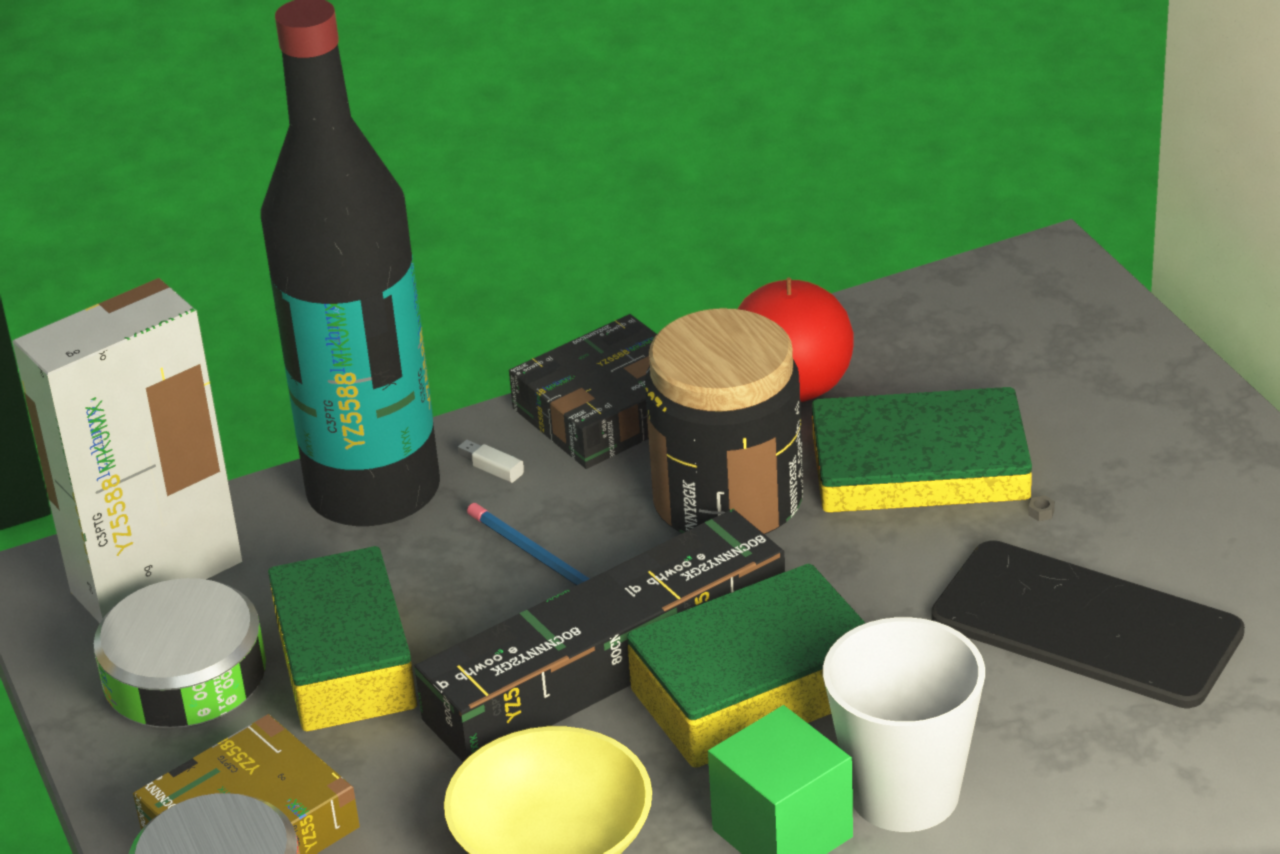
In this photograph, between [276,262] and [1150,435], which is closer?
[276,262]

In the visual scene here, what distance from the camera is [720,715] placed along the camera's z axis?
1418 millimetres

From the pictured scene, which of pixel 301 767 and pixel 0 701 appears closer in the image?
pixel 301 767

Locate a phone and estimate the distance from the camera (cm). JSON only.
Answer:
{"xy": [1090, 623], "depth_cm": 148.9}

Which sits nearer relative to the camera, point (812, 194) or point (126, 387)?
point (126, 387)

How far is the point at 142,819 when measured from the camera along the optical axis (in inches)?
55.45

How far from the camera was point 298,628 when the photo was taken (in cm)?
147.7

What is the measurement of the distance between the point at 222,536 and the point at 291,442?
4.881ft

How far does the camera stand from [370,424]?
155.8cm

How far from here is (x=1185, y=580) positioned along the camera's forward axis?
1524 millimetres

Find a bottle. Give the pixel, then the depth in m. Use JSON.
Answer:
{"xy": [345, 295], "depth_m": 1.506}

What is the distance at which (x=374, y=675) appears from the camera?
1457 mm

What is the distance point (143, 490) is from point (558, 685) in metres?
0.25

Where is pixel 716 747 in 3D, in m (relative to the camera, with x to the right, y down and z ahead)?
(0.036, 0.151, 1.368)

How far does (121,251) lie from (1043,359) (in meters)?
1.87

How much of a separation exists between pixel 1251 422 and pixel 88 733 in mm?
662

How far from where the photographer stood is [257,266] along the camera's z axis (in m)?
3.31

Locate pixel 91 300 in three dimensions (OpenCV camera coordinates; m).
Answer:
(-0.620, -0.143, 3.276)

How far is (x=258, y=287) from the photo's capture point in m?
3.28
